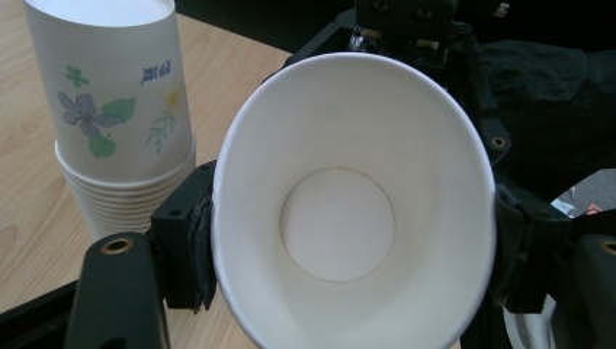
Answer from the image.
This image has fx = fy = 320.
(1) depth from camera for the spot at pixel (259, 35)
[cm] Round it. Reply in plain English.
Solution: Looks like 51cm.
(2) depth from camera for the spot at pixel (485, 229)
[cm] Round it. Reply in plain English.
Solution: Looks like 8cm.
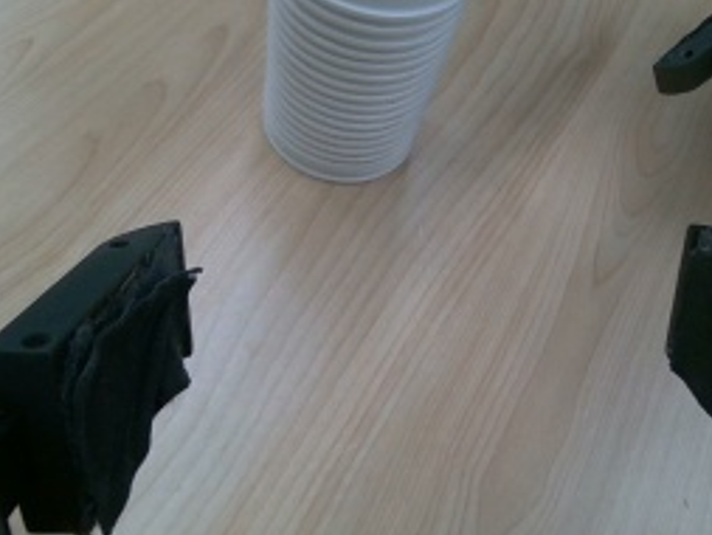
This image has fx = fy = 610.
(3) depth from camera for the spot at pixel (116, 4)
[cm] Round it. Reply in plain English.
Solution: Looks like 31cm.
(4) depth from camera for the spot at pixel (52, 316)
[cm] Round it. Reply in plain English.
Solution: Looks like 7cm.
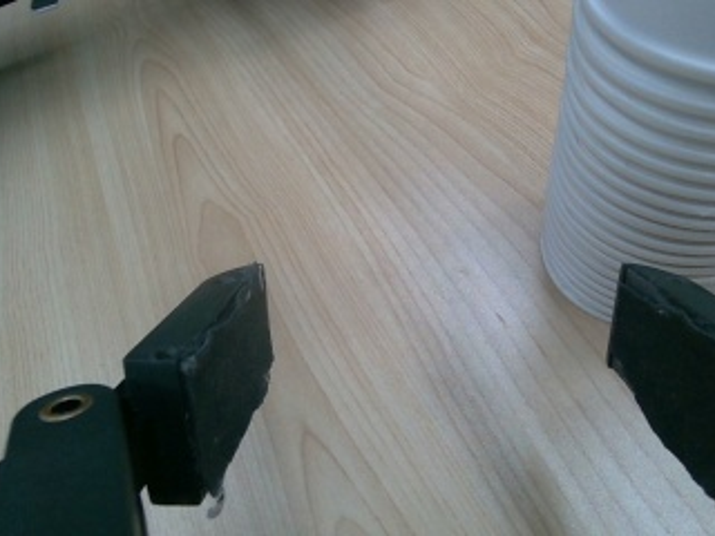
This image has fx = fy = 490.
(5) depth from camera for the spot at pixel (613, 289)
[cm] Round it. Reply in plain English.
Solution: Looks like 15cm.
(6) depth from camera for the spot at pixel (423, 282)
[cm] Round it. Reply in plain English.
Solution: Looks like 19cm.
